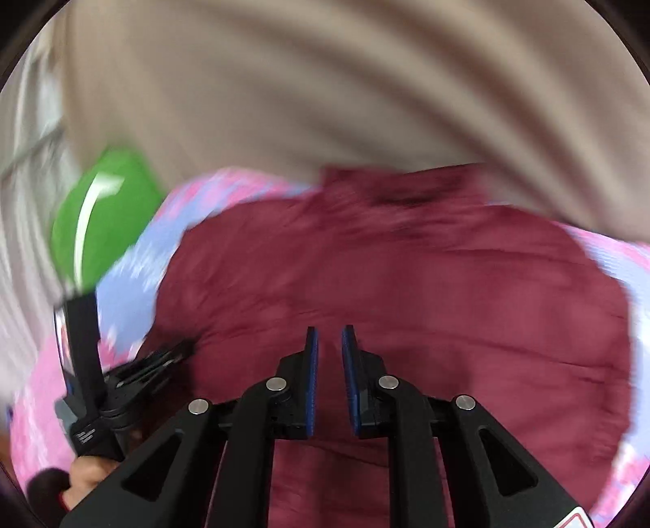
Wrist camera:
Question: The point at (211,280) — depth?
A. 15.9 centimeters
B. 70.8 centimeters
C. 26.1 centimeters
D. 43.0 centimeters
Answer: C

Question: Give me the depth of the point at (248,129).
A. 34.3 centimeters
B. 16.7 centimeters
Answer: A

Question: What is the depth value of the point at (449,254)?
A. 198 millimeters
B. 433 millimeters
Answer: A

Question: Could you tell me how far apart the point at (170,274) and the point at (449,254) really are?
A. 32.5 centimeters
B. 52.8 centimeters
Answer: A

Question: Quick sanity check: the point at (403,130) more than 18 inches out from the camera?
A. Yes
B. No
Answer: B

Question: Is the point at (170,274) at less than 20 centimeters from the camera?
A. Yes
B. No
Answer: B

